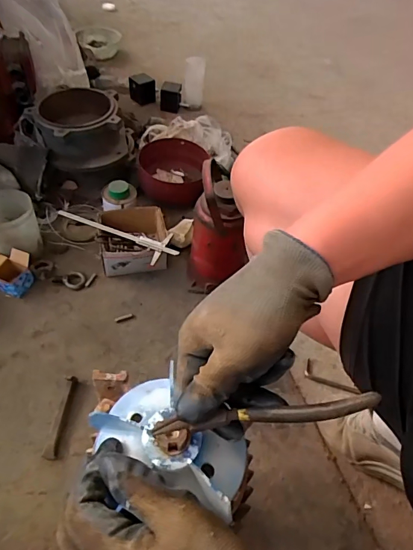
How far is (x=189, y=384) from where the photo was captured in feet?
1.011

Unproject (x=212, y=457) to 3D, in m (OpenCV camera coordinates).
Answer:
(0.005, 0.152, 0.331)

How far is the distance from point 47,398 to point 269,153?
23.05 inches

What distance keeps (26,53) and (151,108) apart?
62.7 cm

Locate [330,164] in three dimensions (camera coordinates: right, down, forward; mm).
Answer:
(135, -120, 433)

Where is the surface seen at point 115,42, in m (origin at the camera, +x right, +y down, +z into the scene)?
(-0.447, -1.148, 1.962)

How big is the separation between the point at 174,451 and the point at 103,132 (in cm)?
87.6

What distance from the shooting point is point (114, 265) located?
35.34 inches

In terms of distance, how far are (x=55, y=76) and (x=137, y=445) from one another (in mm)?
1151

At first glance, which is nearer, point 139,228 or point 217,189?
point 217,189

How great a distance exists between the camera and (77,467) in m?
0.661

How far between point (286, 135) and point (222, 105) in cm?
124.0

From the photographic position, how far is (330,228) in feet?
0.963

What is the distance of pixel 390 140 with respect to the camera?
1687 millimetres

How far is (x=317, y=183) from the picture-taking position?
1.410ft

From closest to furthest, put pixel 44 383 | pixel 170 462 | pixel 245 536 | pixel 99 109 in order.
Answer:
1. pixel 170 462
2. pixel 245 536
3. pixel 44 383
4. pixel 99 109

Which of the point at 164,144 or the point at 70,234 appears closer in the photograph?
the point at 70,234

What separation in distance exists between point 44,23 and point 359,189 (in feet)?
4.103

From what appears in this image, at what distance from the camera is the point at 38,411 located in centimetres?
71.8

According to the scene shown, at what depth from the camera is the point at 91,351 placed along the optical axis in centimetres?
80.4

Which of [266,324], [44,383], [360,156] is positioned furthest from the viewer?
[44,383]

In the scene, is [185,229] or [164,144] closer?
[185,229]

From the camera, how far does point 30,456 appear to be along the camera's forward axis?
66.7cm
